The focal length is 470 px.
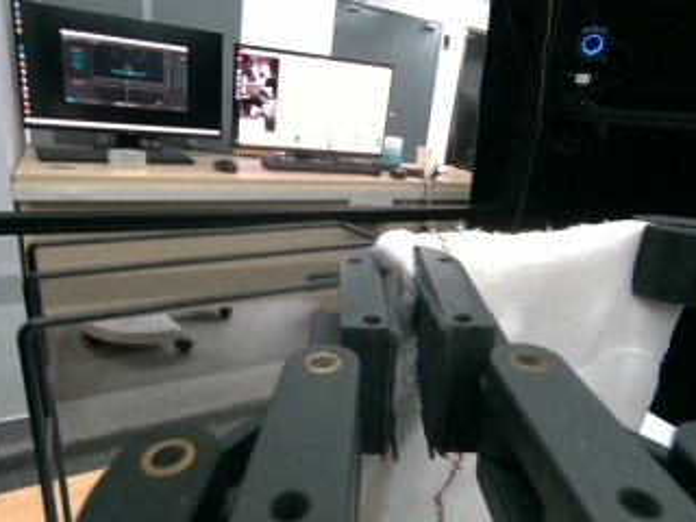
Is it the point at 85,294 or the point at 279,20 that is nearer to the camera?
the point at 85,294

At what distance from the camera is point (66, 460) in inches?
48.43

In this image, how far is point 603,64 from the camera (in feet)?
4.550

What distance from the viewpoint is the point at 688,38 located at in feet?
4.053

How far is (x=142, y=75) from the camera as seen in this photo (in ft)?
4.947

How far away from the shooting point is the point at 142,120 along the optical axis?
154.9cm

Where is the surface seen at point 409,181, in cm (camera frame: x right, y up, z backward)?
(22.5, 28.8, -171.3)

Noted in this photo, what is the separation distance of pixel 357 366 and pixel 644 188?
1.555 metres

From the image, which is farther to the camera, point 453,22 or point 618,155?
point 453,22

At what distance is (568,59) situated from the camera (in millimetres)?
1403

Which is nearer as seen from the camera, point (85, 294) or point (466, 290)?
point (466, 290)

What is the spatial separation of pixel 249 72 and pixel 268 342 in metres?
1.048

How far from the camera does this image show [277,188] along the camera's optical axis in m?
1.427

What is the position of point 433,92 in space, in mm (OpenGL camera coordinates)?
(972, 1908, -5322)

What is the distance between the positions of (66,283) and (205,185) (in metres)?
0.453

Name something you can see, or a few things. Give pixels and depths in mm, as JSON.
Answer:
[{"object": "rack", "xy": [155, 225], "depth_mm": 995}]

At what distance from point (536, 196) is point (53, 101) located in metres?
1.528

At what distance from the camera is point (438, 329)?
0.254 feet
